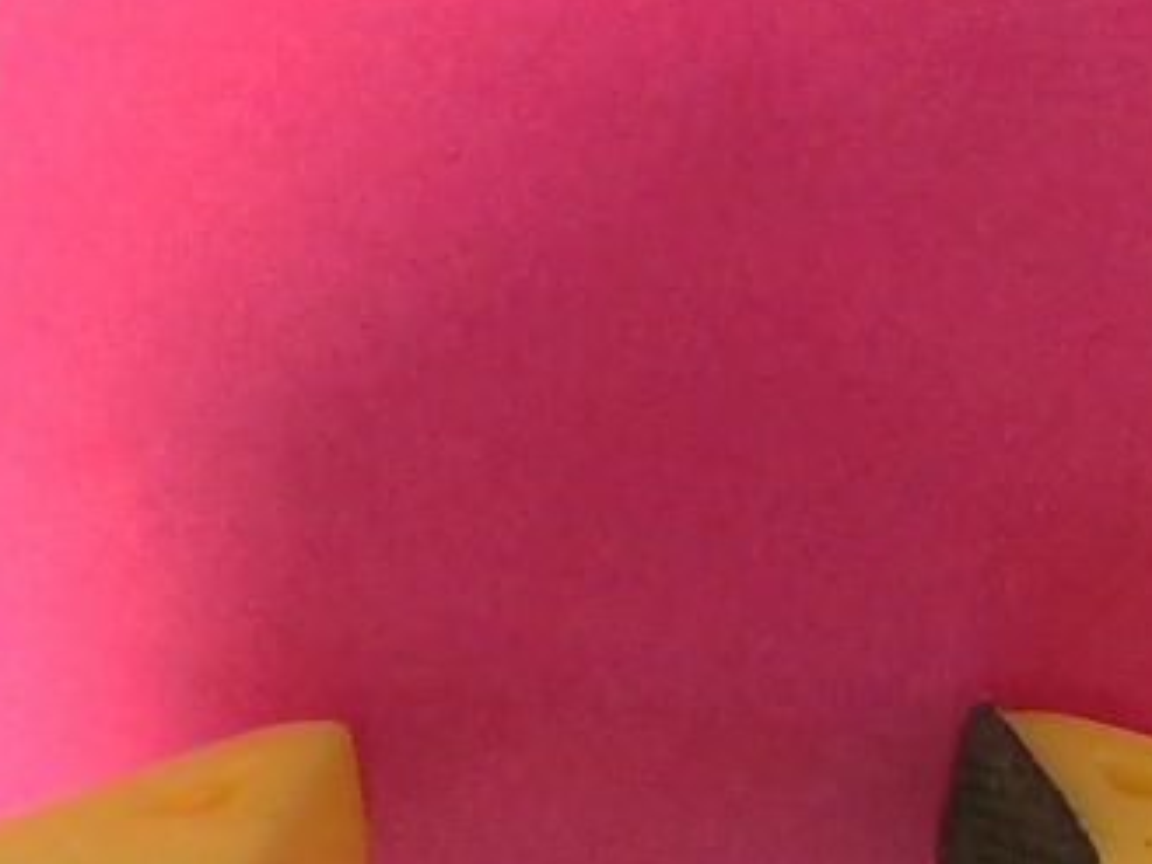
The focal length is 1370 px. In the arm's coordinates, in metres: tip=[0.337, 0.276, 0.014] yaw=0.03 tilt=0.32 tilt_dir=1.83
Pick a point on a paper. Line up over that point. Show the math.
Paper: at (716, 257)
Going straight down, the gripper lands at: (668, 777)
Offset right in the picture ≈ 0.003 m
Offset up in the picture ≈ 0.037 m
Picture right, in the arm's axes = (cos(yaw), sin(yaw)) = (cos(0.03), sin(0.03)) = (1.000, 0.030)
Picture up, in the arm's axes = (-sin(yaw), cos(yaw)) = (-0.030, 1.000)
Move = offset right * picture right + offset up * picture up = 0.003 * (1.000, 0.030) + 0.037 * (-0.030, 1.000) = (0.002, 0.037) m
Goal = tip + move = (0.337, 0.276) + (0.002, 0.037) = (0.339, 0.313) m
Length of the move = sqrt(0.002^2 + 0.037^2) = 0.037 m
Lined up already (within 0.02 m)? 0.037 >= 0.02, so no
